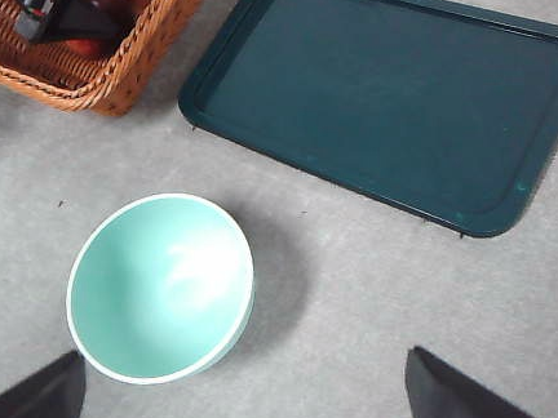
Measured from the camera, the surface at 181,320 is 39.0cm away.
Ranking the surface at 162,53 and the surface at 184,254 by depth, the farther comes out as the surface at 162,53.
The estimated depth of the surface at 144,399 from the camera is 37.6cm.
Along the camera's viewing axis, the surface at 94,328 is 36.1cm out.
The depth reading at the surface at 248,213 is 41.6cm.
